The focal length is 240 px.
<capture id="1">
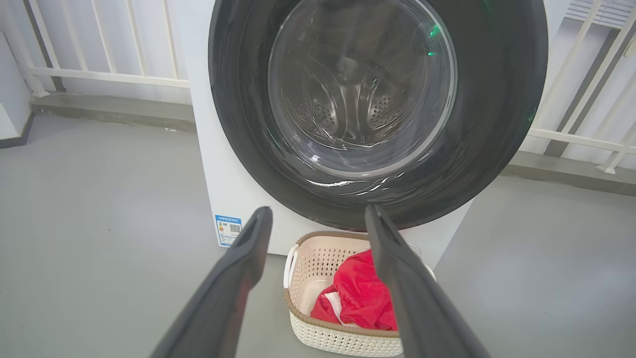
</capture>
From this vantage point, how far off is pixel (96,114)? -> Pixel (96,114) sits about 114.3 cm away.
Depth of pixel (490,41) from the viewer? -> I'd say 36.5 cm.
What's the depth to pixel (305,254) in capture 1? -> About 58.7 cm.
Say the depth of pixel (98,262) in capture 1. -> The camera is 54.5 cm from pixel (98,262) in capture 1.
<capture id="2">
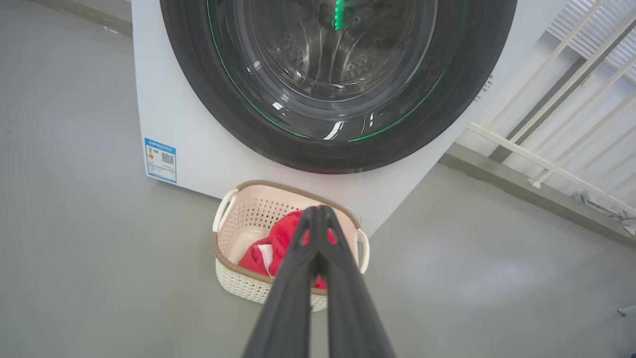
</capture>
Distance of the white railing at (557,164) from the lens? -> It's about 137.1 cm away.
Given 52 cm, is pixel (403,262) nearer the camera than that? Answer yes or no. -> No.
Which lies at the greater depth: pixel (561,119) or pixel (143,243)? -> Looks like pixel (561,119).
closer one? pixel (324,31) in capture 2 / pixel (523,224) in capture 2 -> That's pixel (324,31) in capture 2.
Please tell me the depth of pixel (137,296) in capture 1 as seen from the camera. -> Approximately 50.2 cm.
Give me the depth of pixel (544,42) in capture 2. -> Estimated at 108.9 cm.
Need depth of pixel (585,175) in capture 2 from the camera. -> Approximately 139.1 cm.
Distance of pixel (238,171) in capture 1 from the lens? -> Depth: 54.3 cm.
